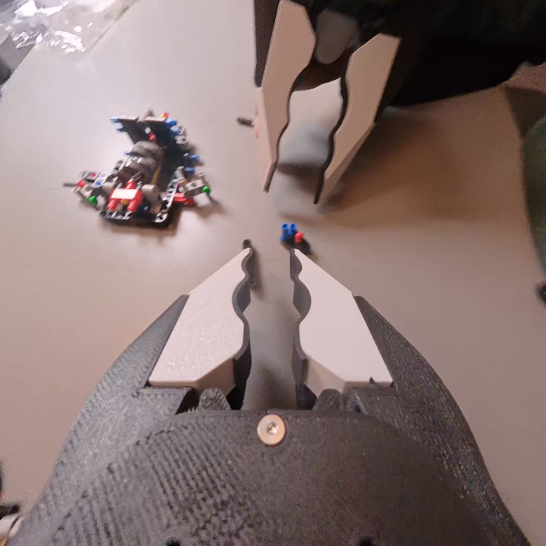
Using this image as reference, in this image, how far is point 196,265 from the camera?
181 millimetres

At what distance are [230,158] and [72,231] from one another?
5.97 inches

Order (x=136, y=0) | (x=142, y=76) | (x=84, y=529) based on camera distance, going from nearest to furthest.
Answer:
(x=84, y=529)
(x=142, y=76)
(x=136, y=0)

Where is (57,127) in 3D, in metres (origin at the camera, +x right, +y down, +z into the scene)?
(-0.227, -0.154, 0.242)

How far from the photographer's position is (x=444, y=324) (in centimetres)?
16.0

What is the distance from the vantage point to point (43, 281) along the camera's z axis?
178mm

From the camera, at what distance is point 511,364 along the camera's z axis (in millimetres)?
149

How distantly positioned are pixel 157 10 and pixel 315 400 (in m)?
0.52

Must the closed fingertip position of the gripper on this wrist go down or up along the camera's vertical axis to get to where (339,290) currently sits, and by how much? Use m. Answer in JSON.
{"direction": "down", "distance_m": 0.022}

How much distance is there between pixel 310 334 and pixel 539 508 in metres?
0.17

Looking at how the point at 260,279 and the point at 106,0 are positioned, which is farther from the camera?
the point at 106,0

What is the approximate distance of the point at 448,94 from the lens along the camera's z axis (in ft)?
0.79

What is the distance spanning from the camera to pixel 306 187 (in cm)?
20.6

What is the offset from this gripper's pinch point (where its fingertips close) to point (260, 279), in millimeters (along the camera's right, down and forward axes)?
(-10, 19, 23)

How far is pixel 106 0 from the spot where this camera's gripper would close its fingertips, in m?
0.45

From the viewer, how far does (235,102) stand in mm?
250

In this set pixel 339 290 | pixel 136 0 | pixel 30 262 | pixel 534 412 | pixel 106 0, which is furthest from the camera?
pixel 136 0

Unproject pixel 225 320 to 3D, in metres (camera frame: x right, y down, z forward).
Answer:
(-0.017, 0.017, 0.083)

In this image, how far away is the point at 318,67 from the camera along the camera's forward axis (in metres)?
0.17

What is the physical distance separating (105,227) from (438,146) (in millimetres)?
313

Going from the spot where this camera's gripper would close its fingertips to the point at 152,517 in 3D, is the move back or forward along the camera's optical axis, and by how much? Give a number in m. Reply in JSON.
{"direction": "back", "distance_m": 0.114}

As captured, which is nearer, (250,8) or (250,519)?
(250,519)

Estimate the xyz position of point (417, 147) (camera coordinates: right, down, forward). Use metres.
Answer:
(0.139, -0.120, 0.220)

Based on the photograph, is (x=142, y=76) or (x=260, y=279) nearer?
(x=260, y=279)

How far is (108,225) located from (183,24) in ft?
1.04

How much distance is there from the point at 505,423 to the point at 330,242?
15.6cm

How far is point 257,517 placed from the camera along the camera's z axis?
3.9 centimetres
